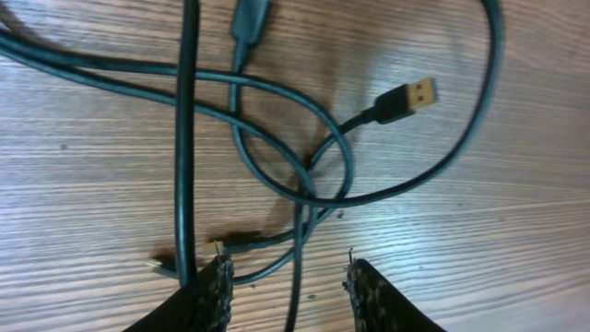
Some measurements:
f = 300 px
Question: Are the gripper and the black USB plug seen at (398, 104) aligned to within 2.5 cm?
A: No B: Yes
Answer: A: No

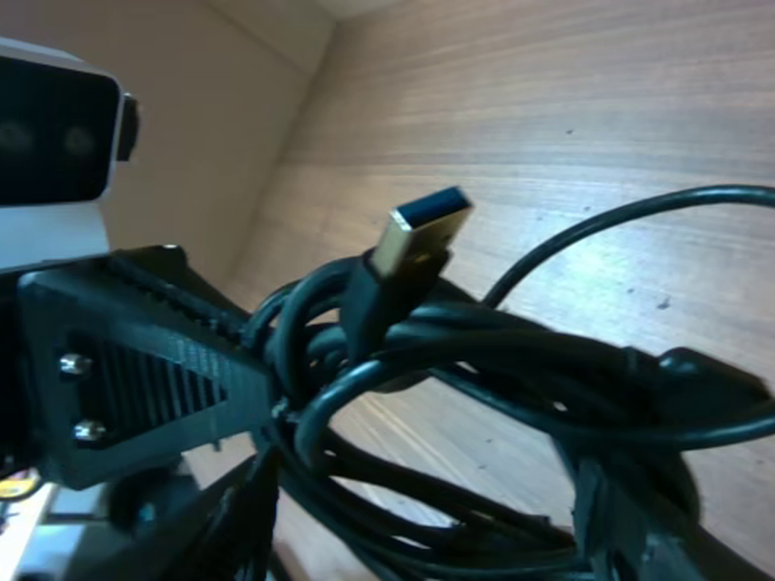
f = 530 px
Question: Are the gripper and the black USB plug seen at (401, 265) aligned to within 2 cm?
A: Yes B: No
Answer: B: No

